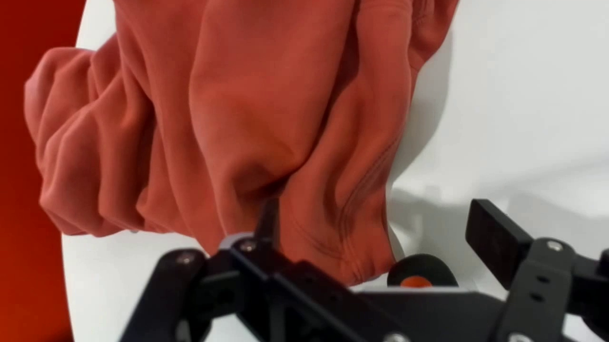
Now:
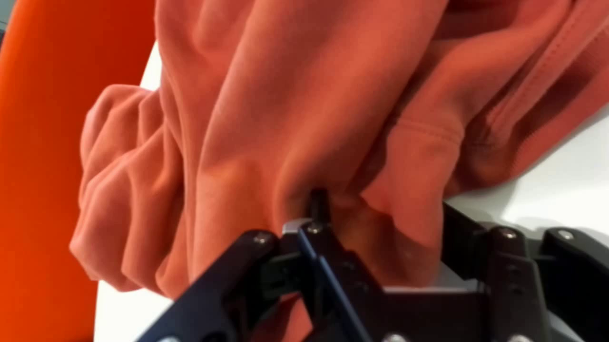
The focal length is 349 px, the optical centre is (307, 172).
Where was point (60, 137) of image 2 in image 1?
out of view
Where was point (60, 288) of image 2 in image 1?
out of view
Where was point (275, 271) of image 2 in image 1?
on the gripper
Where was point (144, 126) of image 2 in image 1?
[98, 79]
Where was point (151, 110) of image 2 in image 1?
[103, 62]
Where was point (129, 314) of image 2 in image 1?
[105, 266]
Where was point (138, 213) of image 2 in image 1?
[110, 151]
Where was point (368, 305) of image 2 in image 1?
on the gripper
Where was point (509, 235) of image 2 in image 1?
on the gripper
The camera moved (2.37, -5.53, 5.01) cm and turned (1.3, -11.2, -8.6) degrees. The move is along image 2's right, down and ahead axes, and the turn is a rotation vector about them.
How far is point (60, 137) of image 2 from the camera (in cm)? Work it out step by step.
In image 1: out of view, so can't triangulate
Estimated depth: about 75.8 cm
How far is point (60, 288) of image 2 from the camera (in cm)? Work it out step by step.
In image 1: out of view, so can't triangulate
Estimated depth: about 67.2 cm
